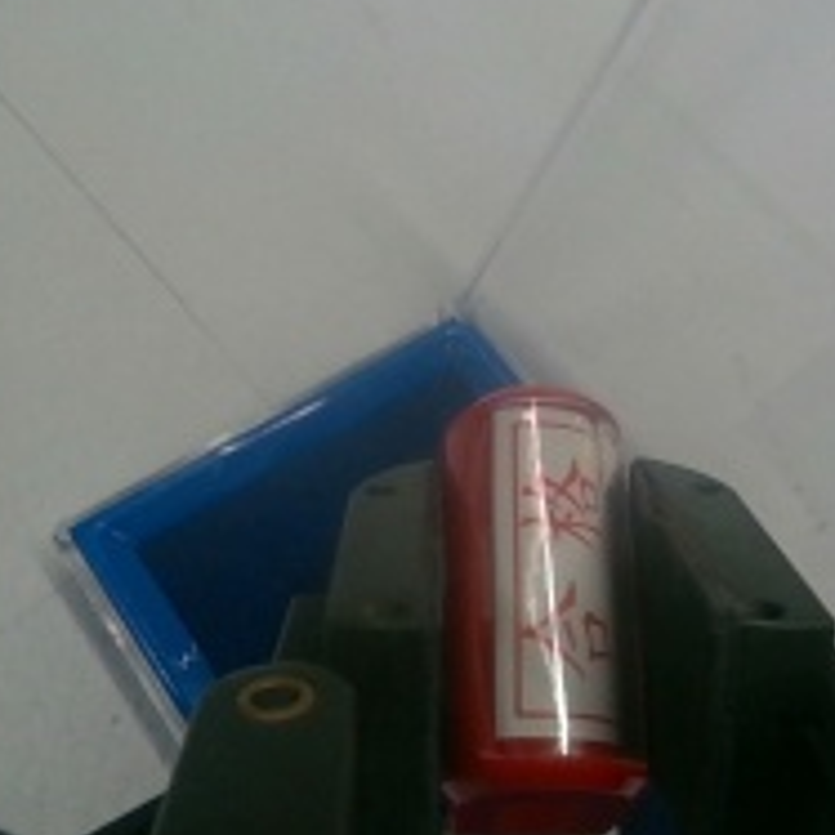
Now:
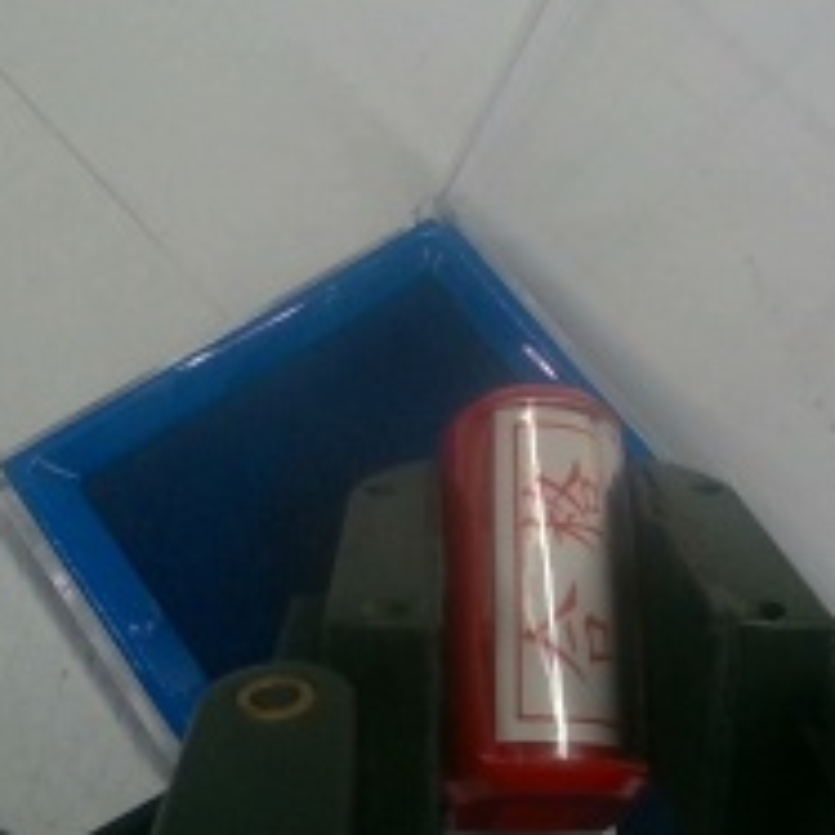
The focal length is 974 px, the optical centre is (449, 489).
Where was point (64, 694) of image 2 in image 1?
[115, 738]
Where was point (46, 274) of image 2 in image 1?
[106, 356]
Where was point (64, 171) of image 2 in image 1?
[124, 264]
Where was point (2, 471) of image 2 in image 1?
[69, 534]
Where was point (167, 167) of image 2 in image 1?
[216, 262]
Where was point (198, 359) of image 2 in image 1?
[245, 440]
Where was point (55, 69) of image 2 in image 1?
[118, 172]
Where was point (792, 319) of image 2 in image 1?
[775, 412]
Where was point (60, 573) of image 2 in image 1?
[114, 622]
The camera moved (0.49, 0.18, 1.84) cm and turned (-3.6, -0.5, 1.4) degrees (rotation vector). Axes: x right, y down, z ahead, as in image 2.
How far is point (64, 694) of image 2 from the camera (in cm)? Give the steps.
In image 1: (115, 738)
Lens distortion: small
Without the rotation = (115, 738) rotated by (3.6, 0.5, -1.4) degrees = (134, 681)
Parallax in x = 134 - 64 = 70 px
Pixels from centre = 134 - 449 = -315 px
Depth = (focal length * move right - pixels from centre * move ahead) / parallax = (974 * 0.49 - (-315) * 1.84) / 70 = (477.26 - (-579.6)) / 70 = 1056.86 / 70 = 15.1 cm
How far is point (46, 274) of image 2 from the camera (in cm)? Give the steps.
In image 1: (106, 356)
Lens distortion: small
Without the rotation = (106, 356) rotated by (3.6, 0.5, -1.4) degrees = (108, 302)
Parallax in x = 108 - 46 = 62 px
Pixels from centre = 108 - 449 = -341 px
Depth = (focal length * move right - pixels from centre * move ahead) / parallax = (974 * 0.49 - (-341) * 1.84) / 62 = (477.26 - (-627.44)) / 62 = 1104.7 / 62 = 17.8 cm
